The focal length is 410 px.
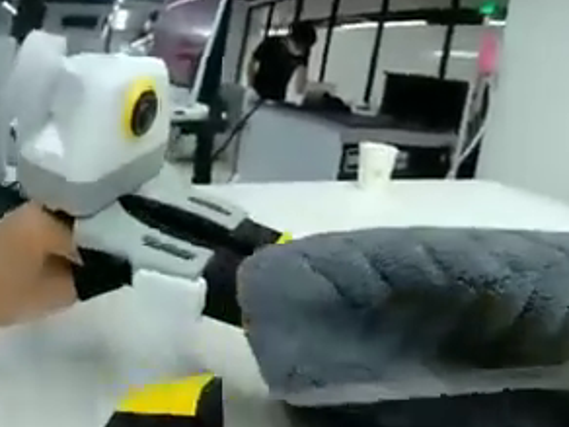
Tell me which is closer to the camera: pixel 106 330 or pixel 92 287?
pixel 92 287

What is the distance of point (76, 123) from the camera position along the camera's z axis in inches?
6.24

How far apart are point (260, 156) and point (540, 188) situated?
1867 millimetres

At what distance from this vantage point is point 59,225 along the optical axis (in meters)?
0.18

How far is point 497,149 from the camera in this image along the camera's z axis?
2.47 metres

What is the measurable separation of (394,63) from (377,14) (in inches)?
26.62

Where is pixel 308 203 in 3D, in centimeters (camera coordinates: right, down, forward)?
(3.8, -1.5, 64.2)

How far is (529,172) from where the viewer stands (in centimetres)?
230.5

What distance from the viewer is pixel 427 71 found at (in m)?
3.64

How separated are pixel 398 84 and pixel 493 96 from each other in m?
1.38

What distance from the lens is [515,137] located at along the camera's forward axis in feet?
7.72

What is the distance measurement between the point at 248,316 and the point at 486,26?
3.74m

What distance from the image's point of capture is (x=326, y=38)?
4.84 metres

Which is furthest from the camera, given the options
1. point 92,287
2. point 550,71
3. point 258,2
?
point 258,2

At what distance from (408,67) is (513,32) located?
1.61m

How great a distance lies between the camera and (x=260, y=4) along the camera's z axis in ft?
18.81

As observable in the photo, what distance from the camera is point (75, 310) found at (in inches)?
11.53

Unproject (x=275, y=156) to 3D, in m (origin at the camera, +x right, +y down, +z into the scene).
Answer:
(-0.061, -0.356, 2.630)

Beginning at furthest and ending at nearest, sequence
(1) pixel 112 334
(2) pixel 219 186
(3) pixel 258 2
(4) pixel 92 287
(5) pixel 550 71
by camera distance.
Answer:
1. (3) pixel 258 2
2. (5) pixel 550 71
3. (2) pixel 219 186
4. (1) pixel 112 334
5. (4) pixel 92 287

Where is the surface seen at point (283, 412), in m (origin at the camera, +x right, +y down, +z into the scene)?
(-0.006, 0.114, 0.220)

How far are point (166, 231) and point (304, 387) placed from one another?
4.67 inches

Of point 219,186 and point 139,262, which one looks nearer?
point 139,262

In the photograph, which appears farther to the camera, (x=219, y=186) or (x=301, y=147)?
(x=301, y=147)
